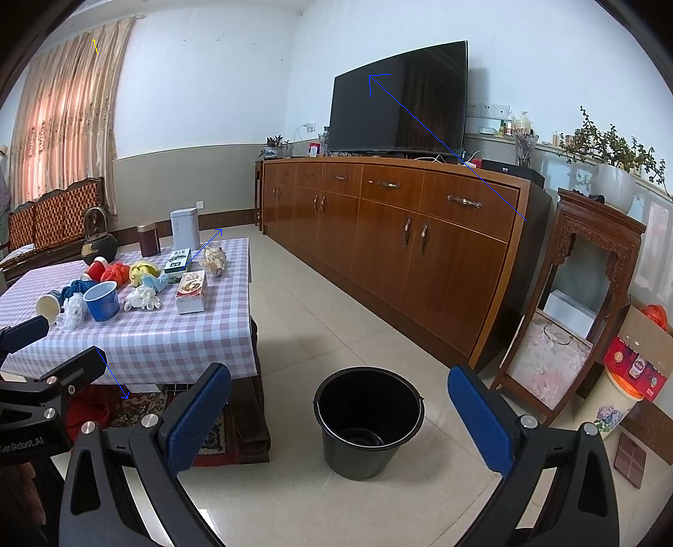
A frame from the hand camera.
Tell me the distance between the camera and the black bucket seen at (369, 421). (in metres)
0.676
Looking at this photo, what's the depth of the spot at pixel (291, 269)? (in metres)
1.757
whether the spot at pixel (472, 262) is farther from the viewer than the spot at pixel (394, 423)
Yes.
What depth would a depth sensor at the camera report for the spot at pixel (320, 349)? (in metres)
1.034
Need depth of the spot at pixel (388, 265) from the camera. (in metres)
1.144
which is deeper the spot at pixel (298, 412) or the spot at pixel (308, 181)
spot at pixel (308, 181)
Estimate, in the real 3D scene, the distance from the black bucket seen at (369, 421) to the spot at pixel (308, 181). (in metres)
1.452
